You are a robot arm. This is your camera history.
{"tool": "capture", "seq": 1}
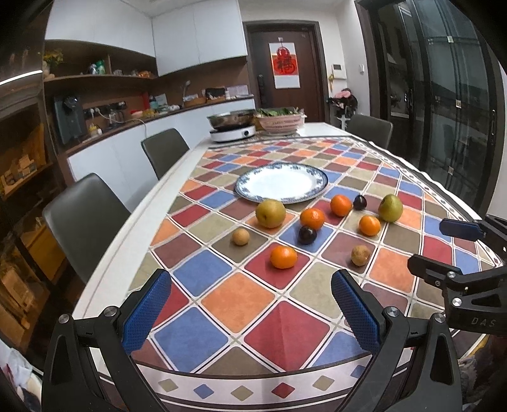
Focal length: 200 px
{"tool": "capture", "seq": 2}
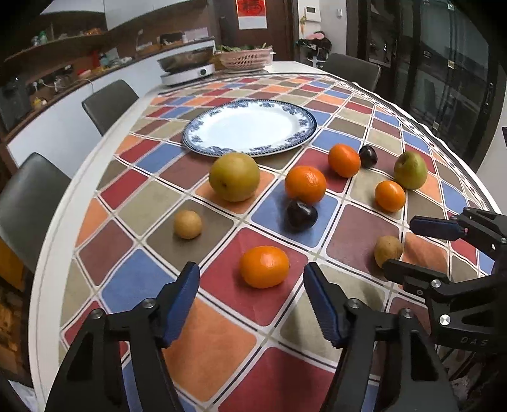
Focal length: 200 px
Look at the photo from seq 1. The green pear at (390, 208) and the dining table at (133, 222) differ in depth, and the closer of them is the green pear.
